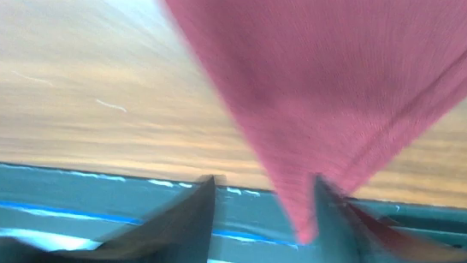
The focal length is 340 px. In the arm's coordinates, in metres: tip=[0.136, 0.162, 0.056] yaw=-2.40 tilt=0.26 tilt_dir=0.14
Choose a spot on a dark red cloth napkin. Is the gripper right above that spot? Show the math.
Dark red cloth napkin: pixel (338, 39)
Where the gripper would land: (283, 117)
Gap right in the image ≈ 0.023 m
Gap up in the image ≈ 0.048 m
Image right, in the arm's axes = (cos(yaw), sin(yaw)) = (cos(-2.40), sin(-2.40)) = (-0.737, -0.675)
Image up, in the arm's axes = (-sin(yaw), cos(yaw)) = (0.675, -0.737)
Move = gap right * image right + gap up * image up = 0.023 * (-0.737, -0.675) + 0.048 * (0.675, -0.737) = (0.015, -0.051) m
Goal = tip + move = (0.136, 0.162) + (0.015, -0.051) = (0.151, 0.111) m
Distance to move = sqrt(0.015^2 + (-0.051)^2) = 0.053 m
Lined up (within 0.02 m)? 0.053 >= 0.02, so no
